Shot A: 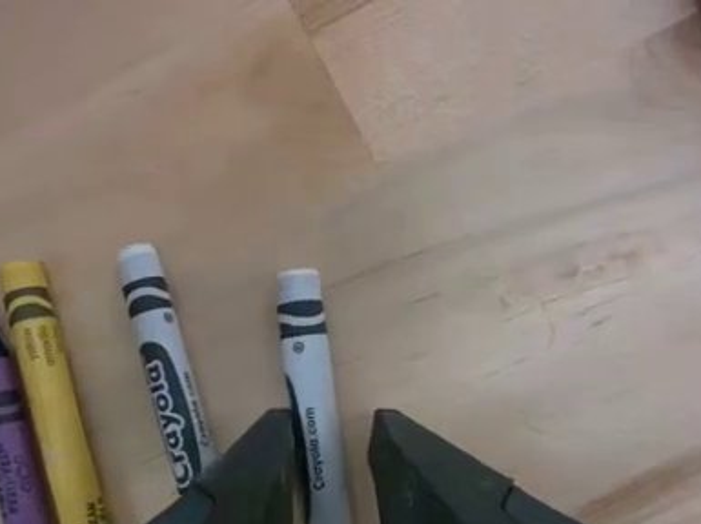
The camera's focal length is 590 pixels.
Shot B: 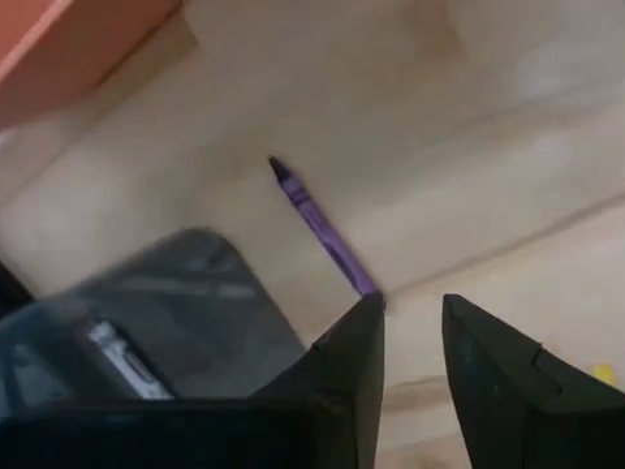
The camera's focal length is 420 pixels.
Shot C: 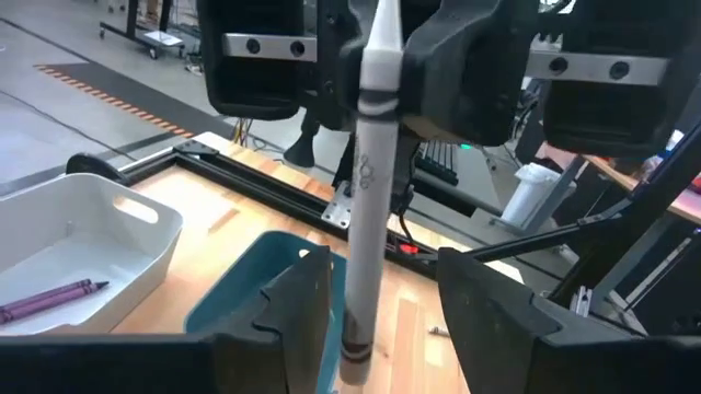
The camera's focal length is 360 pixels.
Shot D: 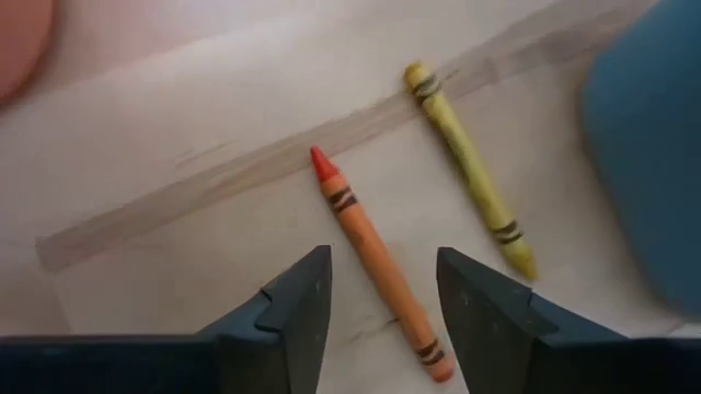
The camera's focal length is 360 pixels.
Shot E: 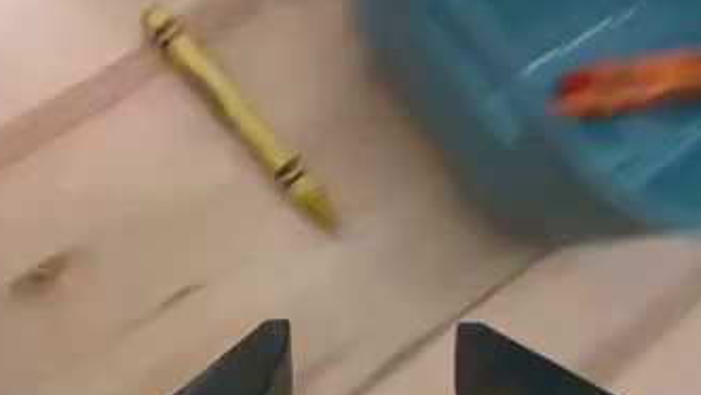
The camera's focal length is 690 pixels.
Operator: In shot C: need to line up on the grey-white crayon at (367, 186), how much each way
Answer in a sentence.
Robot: Go 0.7 cm to the left and 3.1 cm up.
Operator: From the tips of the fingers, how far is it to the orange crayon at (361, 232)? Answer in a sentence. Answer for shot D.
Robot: Distance is 1.8 cm.
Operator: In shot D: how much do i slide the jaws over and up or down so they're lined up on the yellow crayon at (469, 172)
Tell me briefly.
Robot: 3.3 cm to the right and 2.0 cm up, roughly.
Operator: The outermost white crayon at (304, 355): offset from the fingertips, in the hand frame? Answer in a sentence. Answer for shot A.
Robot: That's 0.6 cm to the left, 1.4 cm up and 0.5 cm forward.
